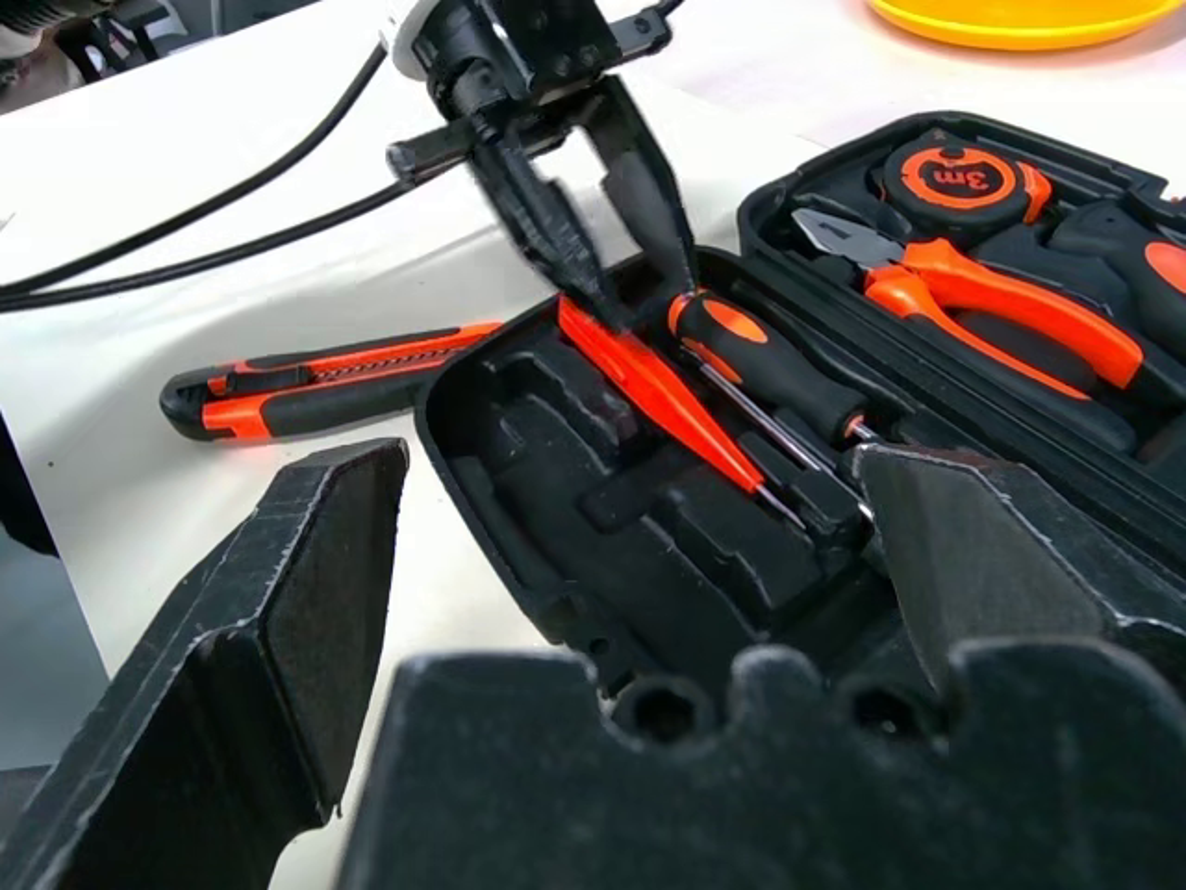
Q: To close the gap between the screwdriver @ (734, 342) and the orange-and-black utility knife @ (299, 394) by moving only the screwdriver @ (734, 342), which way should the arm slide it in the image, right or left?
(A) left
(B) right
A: (A) left
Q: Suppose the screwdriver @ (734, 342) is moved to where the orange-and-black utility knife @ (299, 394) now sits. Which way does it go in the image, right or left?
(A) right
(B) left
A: (B) left
